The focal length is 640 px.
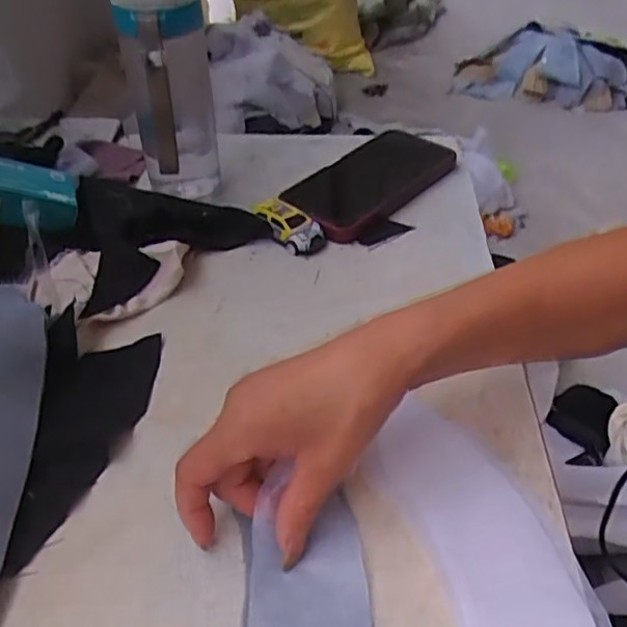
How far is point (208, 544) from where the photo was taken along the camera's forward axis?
0.313 metres

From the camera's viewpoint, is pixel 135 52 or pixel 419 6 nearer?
pixel 135 52

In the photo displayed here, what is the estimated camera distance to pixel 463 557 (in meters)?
0.318

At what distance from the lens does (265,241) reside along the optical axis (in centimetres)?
49.9

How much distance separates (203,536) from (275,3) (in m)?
1.662

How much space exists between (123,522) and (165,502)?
2.3 cm

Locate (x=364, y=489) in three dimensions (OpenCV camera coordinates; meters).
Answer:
(0.027, 0.093, 0.338)

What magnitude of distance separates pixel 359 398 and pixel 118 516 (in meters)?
0.148

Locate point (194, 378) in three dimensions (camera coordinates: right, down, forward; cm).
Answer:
(-7.6, 4.1, 40.7)

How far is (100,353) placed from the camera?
0.419m

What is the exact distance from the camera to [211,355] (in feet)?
1.390

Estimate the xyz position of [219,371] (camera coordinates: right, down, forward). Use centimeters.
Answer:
(-6.1, 3.7, 41.3)

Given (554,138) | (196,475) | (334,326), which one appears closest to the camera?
(196,475)

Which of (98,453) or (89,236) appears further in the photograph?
(89,236)

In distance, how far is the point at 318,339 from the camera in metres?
0.440

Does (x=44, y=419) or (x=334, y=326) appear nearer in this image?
(x=44, y=419)

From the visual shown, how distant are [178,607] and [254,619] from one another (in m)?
0.039

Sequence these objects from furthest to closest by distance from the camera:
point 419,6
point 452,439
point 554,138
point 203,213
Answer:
1. point 419,6
2. point 554,138
3. point 203,213
4. point 452,439

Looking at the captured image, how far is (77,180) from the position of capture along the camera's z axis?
0.545 meters

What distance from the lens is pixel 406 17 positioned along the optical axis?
2.032 m

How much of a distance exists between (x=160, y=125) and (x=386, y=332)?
0.275 metres

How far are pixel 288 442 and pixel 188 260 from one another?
9.29 inches

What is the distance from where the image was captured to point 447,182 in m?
0.565
